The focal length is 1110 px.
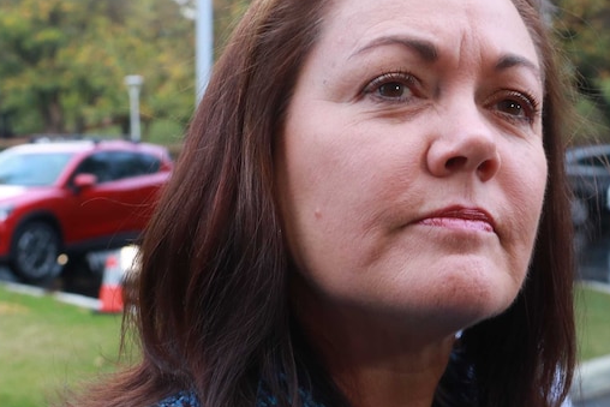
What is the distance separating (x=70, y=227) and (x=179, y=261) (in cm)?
1450

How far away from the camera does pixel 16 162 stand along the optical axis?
16.6 m

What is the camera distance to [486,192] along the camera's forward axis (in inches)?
52.8

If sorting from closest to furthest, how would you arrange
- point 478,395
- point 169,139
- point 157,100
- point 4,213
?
point 478,395
point 169,139
point 4,213
point 157,100

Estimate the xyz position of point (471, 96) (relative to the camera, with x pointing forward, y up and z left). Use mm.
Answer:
(1389, 134, -209)

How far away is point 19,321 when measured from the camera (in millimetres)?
10101

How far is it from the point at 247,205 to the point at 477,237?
0.28 metres

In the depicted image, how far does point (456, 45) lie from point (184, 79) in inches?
1210

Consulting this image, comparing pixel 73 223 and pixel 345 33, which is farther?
pixel 73 223

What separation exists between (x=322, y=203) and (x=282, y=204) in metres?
0.07

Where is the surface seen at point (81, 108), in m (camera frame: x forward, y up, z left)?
(46.83, 3.96, 9.35)

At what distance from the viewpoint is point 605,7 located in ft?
81.6

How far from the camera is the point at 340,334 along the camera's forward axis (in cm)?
143

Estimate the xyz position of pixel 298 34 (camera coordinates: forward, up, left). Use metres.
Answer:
(1.43, 0.22, 0.01)

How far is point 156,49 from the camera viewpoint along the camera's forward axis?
37.2 meters

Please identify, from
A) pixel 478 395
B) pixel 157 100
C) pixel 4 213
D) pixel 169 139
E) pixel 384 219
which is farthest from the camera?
pixel 157 100

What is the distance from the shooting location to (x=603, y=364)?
27.6 feet

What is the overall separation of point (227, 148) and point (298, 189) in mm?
113

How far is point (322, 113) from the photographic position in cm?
137

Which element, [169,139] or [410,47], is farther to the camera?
[169,139]

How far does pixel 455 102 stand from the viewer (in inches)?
54.1

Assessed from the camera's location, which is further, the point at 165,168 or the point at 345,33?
the point at 165,168

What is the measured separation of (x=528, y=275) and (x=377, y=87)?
49cm
